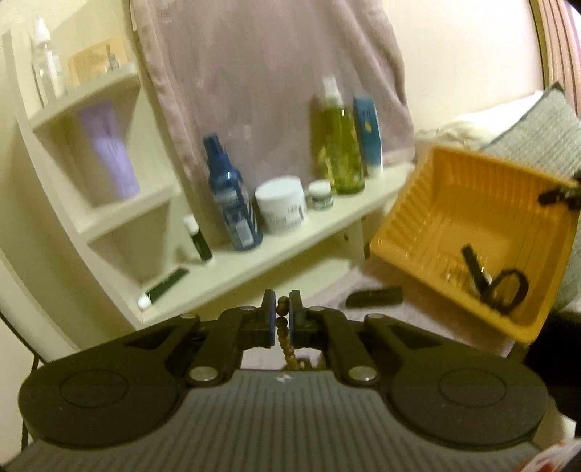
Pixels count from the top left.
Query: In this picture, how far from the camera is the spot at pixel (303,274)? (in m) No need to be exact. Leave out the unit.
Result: 0.43
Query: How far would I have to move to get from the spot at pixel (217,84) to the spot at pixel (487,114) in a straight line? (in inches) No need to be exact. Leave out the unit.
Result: 29
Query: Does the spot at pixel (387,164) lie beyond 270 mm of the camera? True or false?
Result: True
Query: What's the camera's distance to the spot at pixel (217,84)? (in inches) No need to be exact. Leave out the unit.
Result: 11
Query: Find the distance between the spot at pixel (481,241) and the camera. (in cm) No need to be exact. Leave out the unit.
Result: 32
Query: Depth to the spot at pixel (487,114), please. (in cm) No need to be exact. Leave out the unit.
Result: 57
